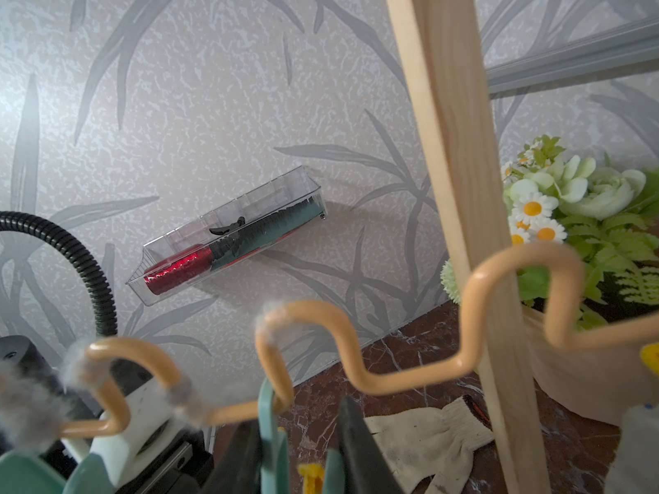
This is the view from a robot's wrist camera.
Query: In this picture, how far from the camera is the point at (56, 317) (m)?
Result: I'd estimate 0.509 metres.
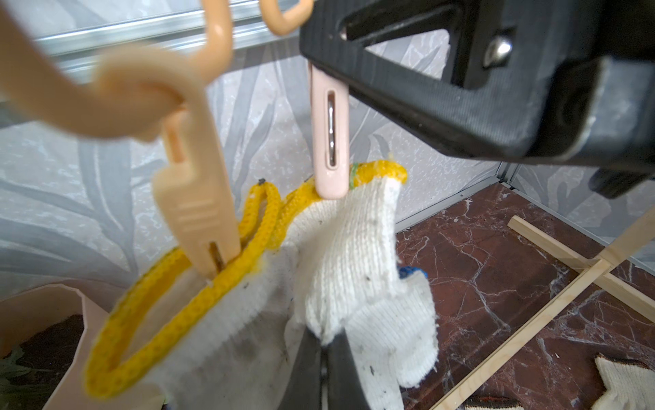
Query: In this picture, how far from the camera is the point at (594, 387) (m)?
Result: I'd estimate 0.298 metres.
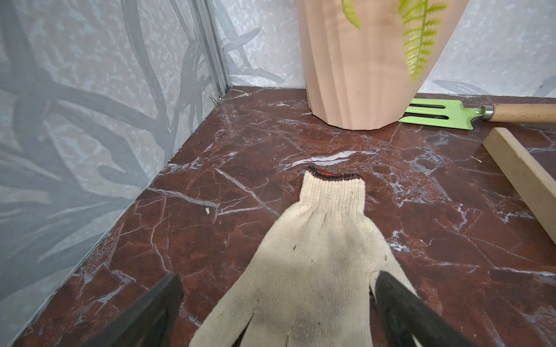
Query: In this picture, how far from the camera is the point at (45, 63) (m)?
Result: I'd estimate 0.198 metres.
